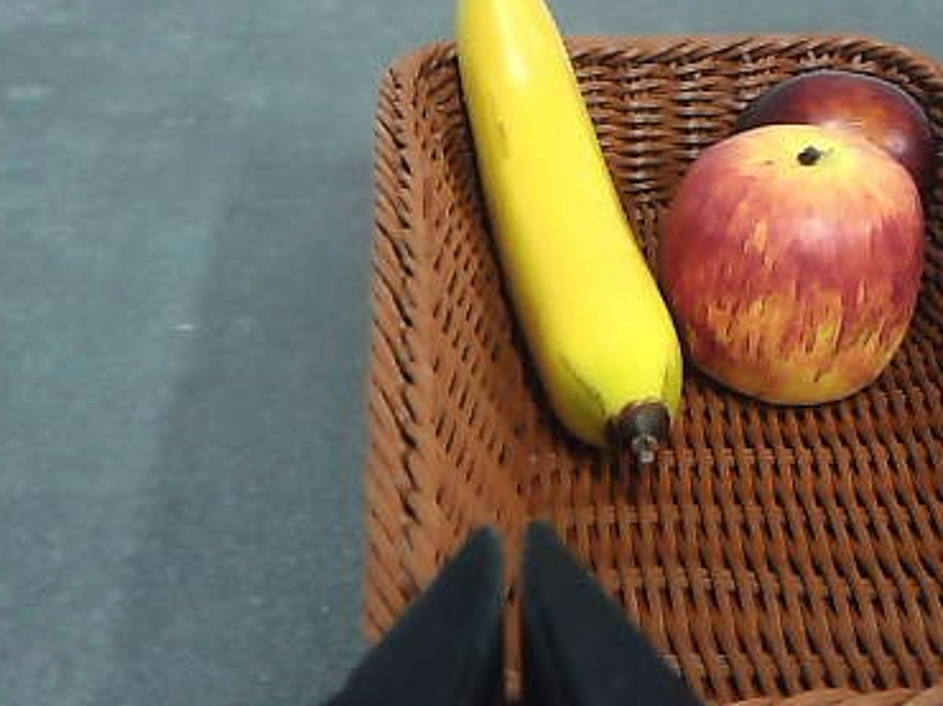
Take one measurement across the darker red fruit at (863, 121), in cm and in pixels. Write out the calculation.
True span ≈ 5.2 cm
Opposite edges: (770, 89), (931, 145)
Span in pixels = √((931 - 770)² + (145 - 89)²) = 170 px
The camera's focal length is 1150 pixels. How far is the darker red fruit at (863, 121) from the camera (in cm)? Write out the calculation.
Distance from the camera = focal length · true span / span in pixels = 1150 · 5.2 / 170 = 35.2 cm
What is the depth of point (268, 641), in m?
0.264
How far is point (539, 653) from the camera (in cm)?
9.8
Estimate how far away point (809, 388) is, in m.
0.309
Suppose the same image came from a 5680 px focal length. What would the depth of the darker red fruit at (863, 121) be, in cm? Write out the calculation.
Distance from the camera = focal length · true span / span in pixels = 5680 · 5.2 / 170 = 173.7 cm
